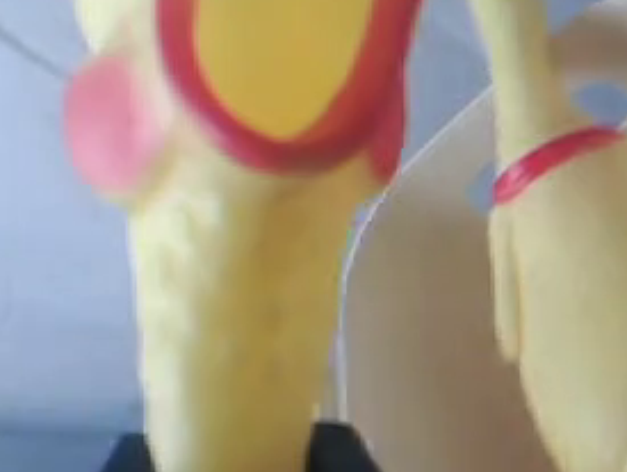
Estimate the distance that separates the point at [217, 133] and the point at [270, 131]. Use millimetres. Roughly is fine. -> around 4 mm
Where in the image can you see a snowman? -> not in the image
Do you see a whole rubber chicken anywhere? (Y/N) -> Y
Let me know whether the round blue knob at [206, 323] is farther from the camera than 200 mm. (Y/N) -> can't see any round blue knob
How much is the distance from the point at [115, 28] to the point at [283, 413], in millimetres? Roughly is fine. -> around 35 mm
